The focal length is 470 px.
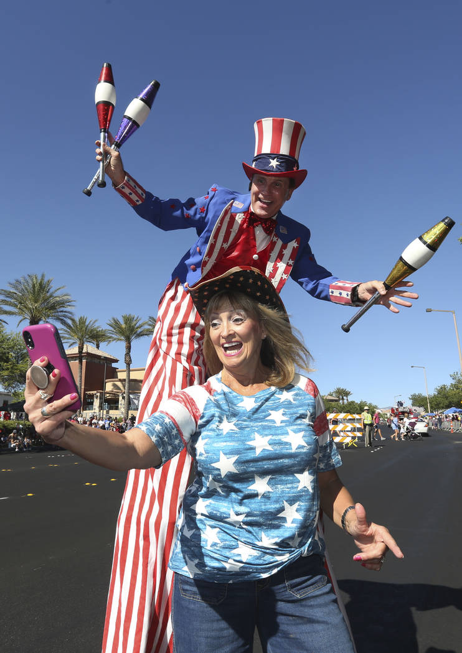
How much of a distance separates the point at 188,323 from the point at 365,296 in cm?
85

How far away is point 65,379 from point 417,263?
4.70 feet

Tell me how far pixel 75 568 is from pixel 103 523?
5.35 ft

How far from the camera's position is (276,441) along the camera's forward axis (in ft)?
4.81

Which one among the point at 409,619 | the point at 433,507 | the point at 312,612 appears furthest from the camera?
the point at 433,507

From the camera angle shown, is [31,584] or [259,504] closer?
[259,504]

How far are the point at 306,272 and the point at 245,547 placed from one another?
151 centimetres

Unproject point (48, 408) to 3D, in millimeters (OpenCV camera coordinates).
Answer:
(-423, 189, 1086)

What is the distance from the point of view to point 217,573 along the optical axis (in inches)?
54.1

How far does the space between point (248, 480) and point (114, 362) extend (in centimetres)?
6031

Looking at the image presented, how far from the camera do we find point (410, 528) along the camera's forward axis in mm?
4977

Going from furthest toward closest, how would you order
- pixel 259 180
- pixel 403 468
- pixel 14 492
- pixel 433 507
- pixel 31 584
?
pixel 403 468 > pixel 14 492 > pixel 433 507 > pixel 31 584 > pixel 259 180

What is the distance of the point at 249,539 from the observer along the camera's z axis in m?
1.37

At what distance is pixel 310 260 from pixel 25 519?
195 inches

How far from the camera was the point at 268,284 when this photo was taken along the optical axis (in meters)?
1.85

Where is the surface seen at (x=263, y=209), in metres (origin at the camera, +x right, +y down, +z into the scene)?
(0.16, -0.58, 2.33)

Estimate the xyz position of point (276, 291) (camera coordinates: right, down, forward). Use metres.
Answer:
(0.18, -0.14, 1.91)

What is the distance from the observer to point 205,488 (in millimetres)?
1464

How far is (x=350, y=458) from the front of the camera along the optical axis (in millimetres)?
14633

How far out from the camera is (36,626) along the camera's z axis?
2.67 m

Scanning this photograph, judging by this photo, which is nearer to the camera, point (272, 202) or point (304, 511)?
point (304, 511)

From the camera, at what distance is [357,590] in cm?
329
